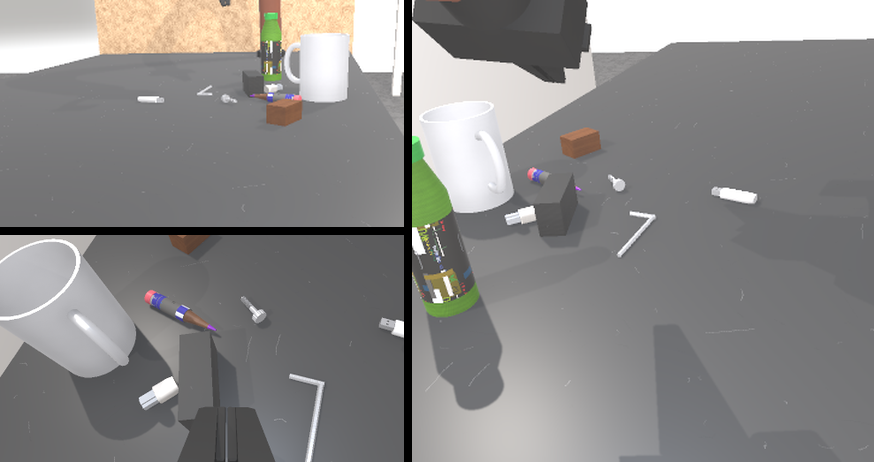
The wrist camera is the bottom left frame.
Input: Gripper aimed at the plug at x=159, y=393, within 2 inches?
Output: Nope.
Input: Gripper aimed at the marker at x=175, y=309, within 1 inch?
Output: Nope.
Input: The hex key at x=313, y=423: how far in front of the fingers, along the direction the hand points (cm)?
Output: Roughly 11.4 centimeters ahead of the tips.
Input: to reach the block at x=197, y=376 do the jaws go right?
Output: Nope.
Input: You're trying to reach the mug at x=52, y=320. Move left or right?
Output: I'd say left.
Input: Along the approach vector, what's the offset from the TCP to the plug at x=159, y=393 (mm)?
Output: That'd be 141 millimeters.
